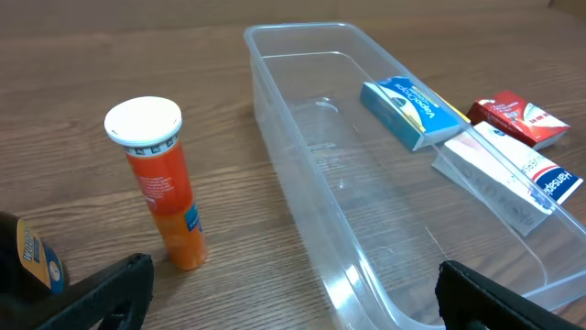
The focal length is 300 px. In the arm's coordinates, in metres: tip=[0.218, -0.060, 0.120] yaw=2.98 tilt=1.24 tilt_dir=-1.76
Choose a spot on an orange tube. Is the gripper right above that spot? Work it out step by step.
Orange tube: at (163, 184)
Going straight down, the gripper lands: below the image
Gap right in the image ≈ -0.065 m
Gap up in the image ≈ 0.059 m
Image right, in the arm's axes = (cos(yaw), sin(yaw)) = (cos(2.98), sin(2.98)) = (-0.987, 0.161)
Image up, in the arm's axes = (-sin(yaw), cos(yaw)) = (-0.161, -0.987)
Move = gap right × image right + gap up × image up = -0.065 × (-0.987, 0.161) + 0.059 × (-0.161, -0.987) = (0.055, -0.069) m
Goal = tip + move = (0.218, -0.060) + (0.055, -0.069) = (0.273, -0.129) m
Length of the move = √(0.055² + (-0.069)²) = 0.088 m
Lined up (within 0.02 m)? 0.088 ≥ 0.02, so no
